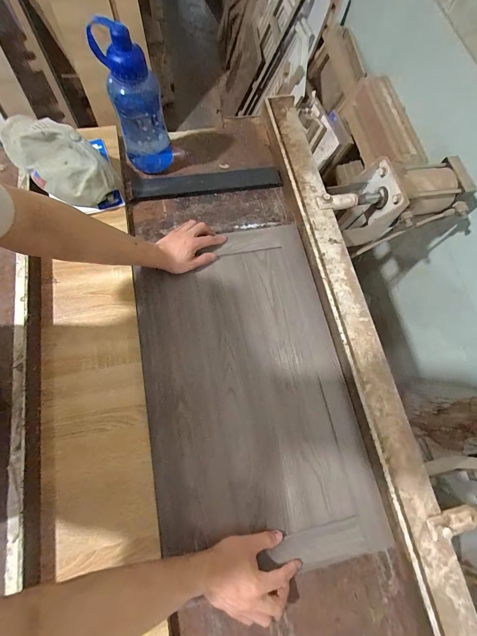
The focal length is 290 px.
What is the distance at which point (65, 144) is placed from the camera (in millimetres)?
566

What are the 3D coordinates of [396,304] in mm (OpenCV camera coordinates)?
(625, -52, 1130)

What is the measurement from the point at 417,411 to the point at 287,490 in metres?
0.812

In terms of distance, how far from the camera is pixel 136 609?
0.330m

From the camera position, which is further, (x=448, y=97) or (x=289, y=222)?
(x=448, y=97)

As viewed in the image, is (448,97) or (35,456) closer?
(35,456)

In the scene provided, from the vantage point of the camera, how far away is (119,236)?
487 millimetres

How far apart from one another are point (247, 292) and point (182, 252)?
0.159m

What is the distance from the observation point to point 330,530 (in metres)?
0.494

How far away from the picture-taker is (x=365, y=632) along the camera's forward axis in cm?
46.2

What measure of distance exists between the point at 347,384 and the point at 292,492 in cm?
21.9

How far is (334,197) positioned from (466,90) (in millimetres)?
692

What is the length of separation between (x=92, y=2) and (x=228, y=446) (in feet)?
4.518

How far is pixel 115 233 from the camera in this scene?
19.05 inches

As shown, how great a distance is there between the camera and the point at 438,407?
0.972 m

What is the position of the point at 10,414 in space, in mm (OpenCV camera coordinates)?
(-407, 172, 512)

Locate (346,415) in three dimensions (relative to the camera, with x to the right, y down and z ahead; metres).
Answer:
(0.202, 0.182, 0.534)

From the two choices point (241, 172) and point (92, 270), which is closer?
point (92, 270)

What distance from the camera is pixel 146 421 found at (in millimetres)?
521

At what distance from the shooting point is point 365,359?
57.4 cm

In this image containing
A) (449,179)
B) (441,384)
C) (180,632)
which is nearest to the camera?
(180,632)

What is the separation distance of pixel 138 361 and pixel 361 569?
0.532 metres

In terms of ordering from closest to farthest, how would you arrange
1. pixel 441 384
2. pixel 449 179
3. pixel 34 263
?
pixel 34 263 → pixel 449 179 → pixel 441 384
